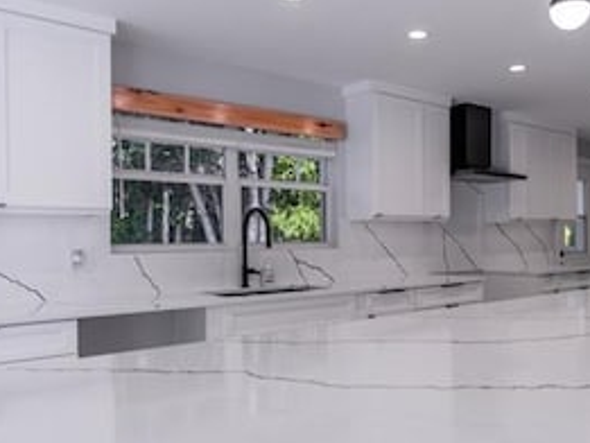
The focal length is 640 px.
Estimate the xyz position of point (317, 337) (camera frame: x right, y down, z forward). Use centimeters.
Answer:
(7, 31, 173)

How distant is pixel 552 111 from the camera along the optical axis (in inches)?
213

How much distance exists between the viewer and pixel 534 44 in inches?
140

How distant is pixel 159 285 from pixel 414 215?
190 cm

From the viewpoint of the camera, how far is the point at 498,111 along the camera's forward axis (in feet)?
17.7

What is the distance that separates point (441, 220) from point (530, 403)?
4265 mm

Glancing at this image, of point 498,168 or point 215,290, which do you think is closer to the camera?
point 215,290

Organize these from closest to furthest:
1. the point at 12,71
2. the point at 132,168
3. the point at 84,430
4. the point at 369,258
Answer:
1. the point at 84,430
2. the point at 12,71
3. the point at 132,168
4. the point at 369,258

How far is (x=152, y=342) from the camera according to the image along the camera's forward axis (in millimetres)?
3747

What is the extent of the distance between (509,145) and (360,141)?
1.64 meters

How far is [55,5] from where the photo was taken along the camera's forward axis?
322cm

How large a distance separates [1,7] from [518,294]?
4.13 metres

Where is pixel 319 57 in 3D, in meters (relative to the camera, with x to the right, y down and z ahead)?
(0.18, -1.00, 3.96)

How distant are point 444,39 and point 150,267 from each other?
2.10 meters

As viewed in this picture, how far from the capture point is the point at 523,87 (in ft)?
15.0

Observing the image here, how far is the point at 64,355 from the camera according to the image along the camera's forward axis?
303cm

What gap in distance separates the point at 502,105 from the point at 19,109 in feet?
11.9

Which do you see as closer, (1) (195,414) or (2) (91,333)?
(1) (195,414)

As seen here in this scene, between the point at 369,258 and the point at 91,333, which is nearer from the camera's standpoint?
the point at 91,333

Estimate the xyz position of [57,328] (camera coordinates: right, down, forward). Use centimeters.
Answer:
(-99, 46, 300)

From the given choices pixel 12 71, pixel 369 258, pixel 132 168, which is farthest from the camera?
pixel 369 258

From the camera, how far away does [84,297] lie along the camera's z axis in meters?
3.59

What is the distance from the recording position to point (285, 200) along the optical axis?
4488 mm
